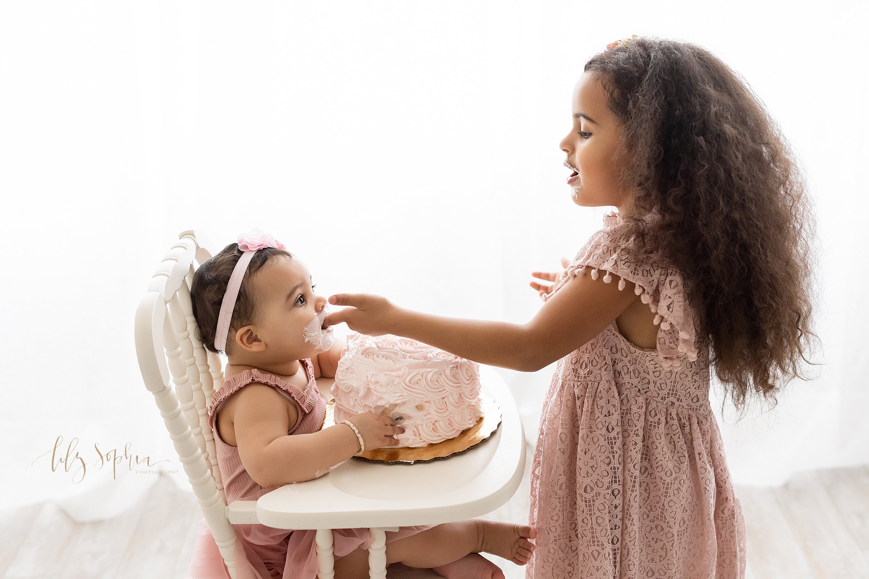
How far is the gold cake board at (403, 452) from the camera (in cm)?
99.6
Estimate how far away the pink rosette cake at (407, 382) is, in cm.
100.1
